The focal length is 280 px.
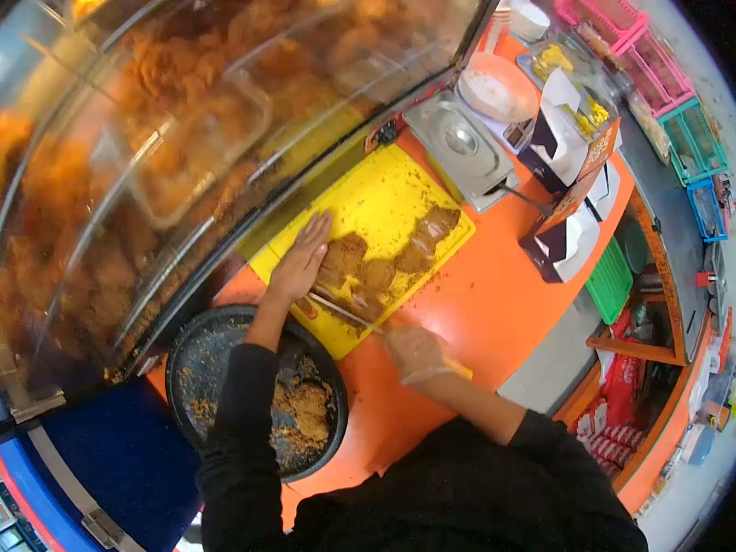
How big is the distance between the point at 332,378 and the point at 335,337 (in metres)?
0.07

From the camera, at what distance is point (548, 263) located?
1.490 feet

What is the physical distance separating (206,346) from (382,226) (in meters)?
0.38

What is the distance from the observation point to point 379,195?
0.48 metres

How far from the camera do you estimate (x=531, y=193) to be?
0.49 m

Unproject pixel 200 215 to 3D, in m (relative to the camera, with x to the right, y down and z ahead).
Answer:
(-0.198, -0.074, 0.289)

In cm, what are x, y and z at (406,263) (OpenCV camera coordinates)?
(6.2, -2.0, 45.7)

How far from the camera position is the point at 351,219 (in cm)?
48.2

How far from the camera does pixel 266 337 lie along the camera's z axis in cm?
35.9

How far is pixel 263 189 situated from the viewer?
0.35 meters

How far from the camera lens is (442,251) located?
483 millimetres

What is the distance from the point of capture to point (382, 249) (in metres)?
0.48

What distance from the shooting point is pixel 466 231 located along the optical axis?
19.32 inches

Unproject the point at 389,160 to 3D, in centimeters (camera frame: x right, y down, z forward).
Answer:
(4.3, -21.1, 48.8)
